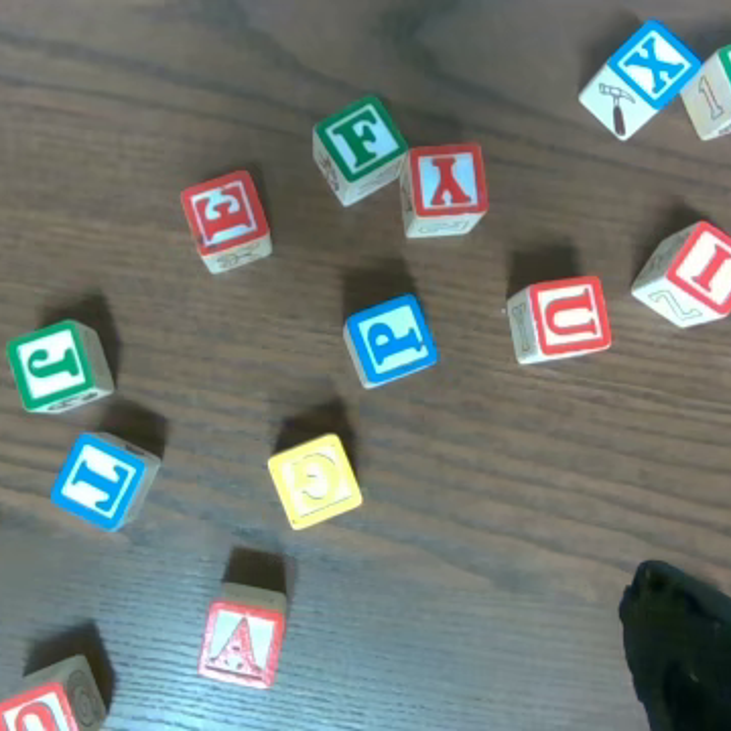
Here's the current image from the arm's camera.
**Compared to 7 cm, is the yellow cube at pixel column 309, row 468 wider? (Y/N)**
N

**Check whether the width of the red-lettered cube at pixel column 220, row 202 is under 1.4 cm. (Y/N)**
N

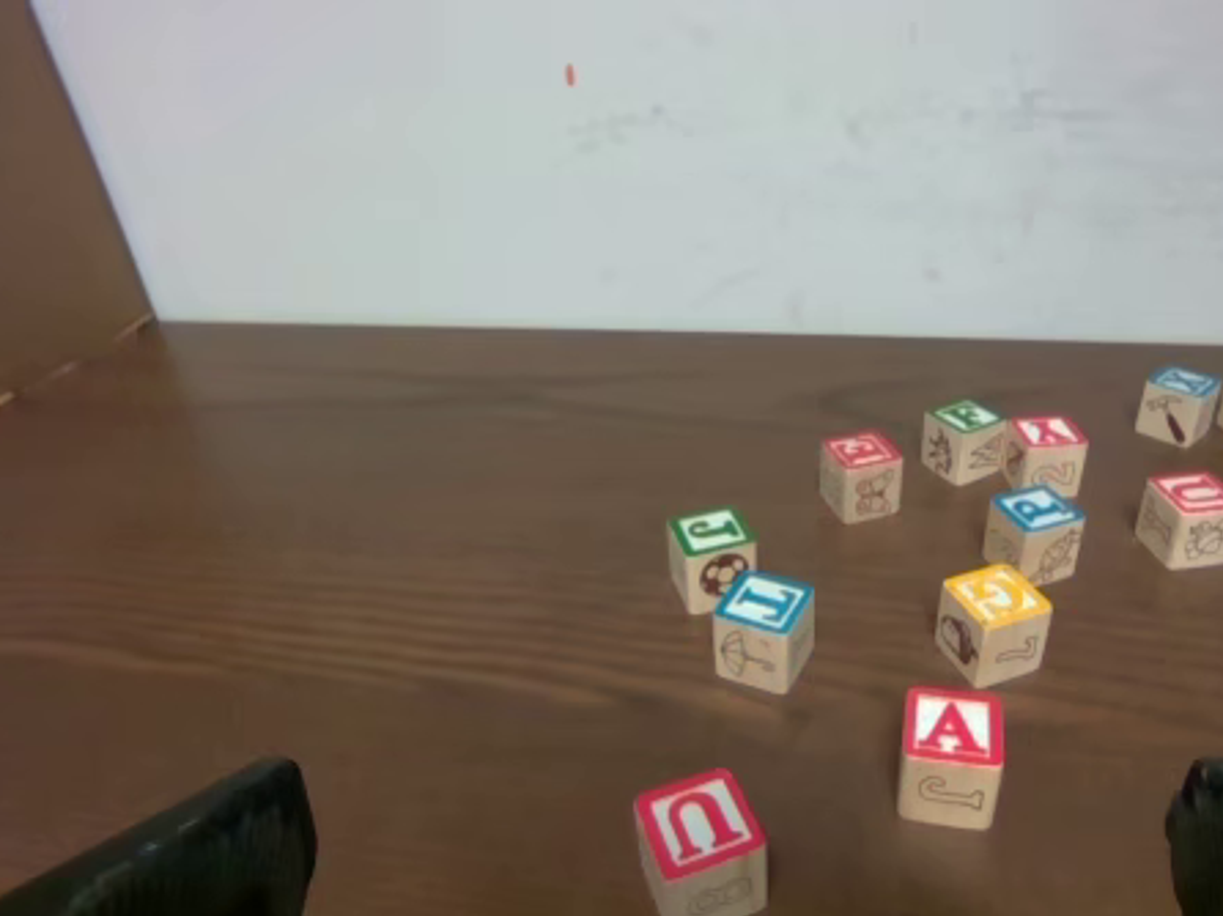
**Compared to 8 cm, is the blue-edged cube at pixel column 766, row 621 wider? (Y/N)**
N

